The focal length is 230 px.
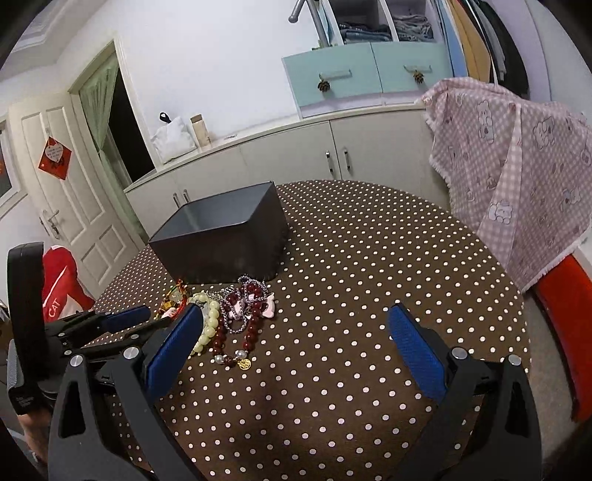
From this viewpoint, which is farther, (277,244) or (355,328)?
(277,244)

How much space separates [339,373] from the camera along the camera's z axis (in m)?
0.132

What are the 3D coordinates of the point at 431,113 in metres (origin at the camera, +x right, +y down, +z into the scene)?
(0.524, -0.496, 0.667)

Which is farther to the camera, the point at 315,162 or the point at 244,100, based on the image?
the point at 244,100

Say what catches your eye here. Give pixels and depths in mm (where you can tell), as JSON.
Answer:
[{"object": "red seat", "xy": [562, 303]}, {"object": "box", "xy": [222, 244], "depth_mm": 205}]

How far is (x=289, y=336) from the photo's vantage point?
0.548ft

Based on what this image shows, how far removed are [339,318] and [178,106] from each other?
5.005 feet

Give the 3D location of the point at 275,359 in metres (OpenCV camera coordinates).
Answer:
(-0.014, 0.086, 0.153)

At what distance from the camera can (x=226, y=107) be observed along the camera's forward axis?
1129 millimetres

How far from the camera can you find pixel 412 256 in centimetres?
19.5

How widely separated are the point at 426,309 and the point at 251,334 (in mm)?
137

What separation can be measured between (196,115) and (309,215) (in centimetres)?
128.7

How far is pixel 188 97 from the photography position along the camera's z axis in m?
1.090

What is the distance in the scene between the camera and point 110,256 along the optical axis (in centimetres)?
153.4

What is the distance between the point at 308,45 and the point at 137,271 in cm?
127.3

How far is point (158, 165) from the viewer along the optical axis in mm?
1379

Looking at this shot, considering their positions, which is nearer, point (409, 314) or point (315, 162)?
point (409, 314)

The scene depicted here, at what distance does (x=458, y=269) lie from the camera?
16.2 cm
